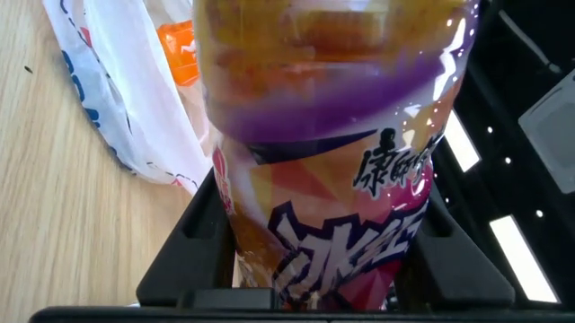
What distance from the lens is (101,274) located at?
0.582 ft

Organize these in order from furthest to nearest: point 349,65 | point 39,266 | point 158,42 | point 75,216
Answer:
1. point 158,42
2. point 75,216
3. point 39,266
4. point 349,65

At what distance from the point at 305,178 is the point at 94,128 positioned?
20.3 cm

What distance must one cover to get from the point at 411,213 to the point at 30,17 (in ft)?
0.783

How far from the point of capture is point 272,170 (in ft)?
0.211

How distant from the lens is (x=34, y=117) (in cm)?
16.3

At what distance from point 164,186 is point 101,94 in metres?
0.112

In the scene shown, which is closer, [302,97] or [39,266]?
[302,97]

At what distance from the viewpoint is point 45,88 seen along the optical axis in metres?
0.176

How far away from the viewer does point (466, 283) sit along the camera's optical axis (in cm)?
6.6

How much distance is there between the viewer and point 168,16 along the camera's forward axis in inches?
15.22

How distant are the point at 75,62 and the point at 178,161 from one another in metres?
0.094

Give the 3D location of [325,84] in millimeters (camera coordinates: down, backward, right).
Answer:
(-14, -54, 7)

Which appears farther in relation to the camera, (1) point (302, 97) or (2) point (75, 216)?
(2) point (75, 216)

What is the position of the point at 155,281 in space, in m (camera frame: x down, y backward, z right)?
(0.027, -0.068, -0.030)

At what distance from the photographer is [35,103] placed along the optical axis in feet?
0.547

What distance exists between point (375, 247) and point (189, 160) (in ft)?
0.656

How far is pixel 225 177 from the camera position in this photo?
0.242 feet

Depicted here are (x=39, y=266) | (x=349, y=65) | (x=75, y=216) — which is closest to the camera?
(x=349, y=65)

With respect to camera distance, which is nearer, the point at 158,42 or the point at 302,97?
the point at 302,97

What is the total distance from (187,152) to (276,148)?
196 mm

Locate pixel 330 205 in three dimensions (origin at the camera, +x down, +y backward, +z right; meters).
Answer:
(0.010, -0.065, 0.010)

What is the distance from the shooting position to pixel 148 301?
0.064 meters
